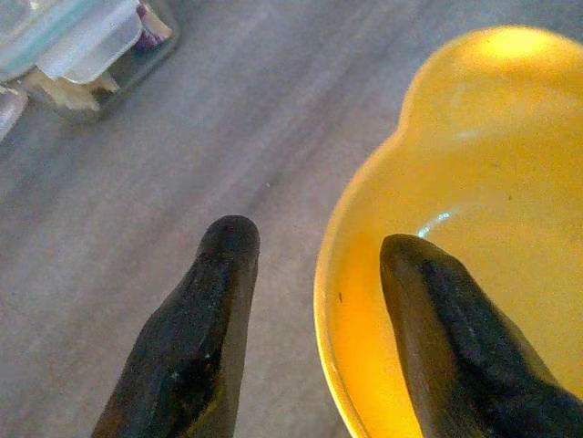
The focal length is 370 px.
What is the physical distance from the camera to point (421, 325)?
7.2 centimetres

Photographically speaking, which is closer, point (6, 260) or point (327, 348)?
point (327, 348)

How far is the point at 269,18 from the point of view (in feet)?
0.73

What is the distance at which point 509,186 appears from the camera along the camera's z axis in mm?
133

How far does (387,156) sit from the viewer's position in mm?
105

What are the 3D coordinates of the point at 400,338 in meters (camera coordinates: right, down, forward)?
(0.025, 0.028, 0.085)

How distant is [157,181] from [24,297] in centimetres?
9.7

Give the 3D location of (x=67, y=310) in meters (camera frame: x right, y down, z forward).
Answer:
(-0.115, 0.048, 0.188)

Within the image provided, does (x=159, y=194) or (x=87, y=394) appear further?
(x=159, y=194)

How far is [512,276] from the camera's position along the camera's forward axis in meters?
0.13

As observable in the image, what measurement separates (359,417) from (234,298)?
0.137 feet

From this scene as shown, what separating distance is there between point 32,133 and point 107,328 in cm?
16.4

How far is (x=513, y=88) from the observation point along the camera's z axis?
0.390 ft

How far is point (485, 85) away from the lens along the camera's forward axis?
0.12m

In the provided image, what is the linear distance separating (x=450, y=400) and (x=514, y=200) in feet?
0.32

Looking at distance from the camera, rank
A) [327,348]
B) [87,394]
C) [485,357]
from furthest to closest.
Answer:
[87,394]
[327,348]
[485,357]

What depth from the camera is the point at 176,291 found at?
2.78 inches

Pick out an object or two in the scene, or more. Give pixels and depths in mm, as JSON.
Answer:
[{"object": "glowing yellow bowl", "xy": [474, 228], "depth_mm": 135}]
